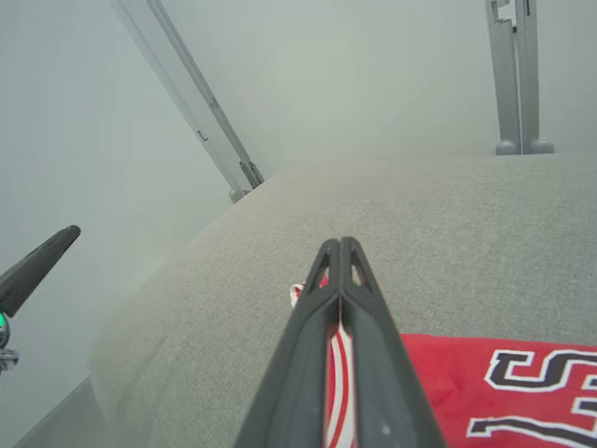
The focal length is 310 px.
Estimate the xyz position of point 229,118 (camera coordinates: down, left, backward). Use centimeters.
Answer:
(-43.6, 28.3, -129.6)

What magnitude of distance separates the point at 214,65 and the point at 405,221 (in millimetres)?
1061

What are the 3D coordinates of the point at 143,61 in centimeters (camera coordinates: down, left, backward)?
(-44.6, 42.5, -87.2)

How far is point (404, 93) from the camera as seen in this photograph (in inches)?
27.99

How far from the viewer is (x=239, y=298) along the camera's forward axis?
35.6 centimetres

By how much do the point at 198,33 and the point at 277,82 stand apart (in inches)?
13.45

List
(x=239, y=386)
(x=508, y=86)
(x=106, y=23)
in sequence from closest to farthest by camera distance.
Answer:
(x=239, y=386) → (x=508, y=86) → (x=106, y=23)

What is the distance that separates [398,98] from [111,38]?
0.753 metres

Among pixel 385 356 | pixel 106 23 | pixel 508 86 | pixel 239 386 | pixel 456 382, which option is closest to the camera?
pixel 385 356

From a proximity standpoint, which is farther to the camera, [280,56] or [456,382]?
[280,56]

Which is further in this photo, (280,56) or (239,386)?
(280,56)

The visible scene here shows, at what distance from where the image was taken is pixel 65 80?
2.555ft

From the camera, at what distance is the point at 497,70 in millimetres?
548

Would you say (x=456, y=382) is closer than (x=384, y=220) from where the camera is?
Yes

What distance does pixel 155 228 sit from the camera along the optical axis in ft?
3.177

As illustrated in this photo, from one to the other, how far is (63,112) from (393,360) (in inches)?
38.87

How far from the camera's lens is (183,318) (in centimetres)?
38.7

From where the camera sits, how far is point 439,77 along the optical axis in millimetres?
631

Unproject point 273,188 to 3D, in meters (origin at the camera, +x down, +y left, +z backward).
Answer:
(-0.067, 0.045, -0.588)

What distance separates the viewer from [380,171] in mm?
444

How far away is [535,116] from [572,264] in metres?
0.509

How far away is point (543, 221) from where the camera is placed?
0.239 m

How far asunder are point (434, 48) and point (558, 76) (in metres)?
0.235
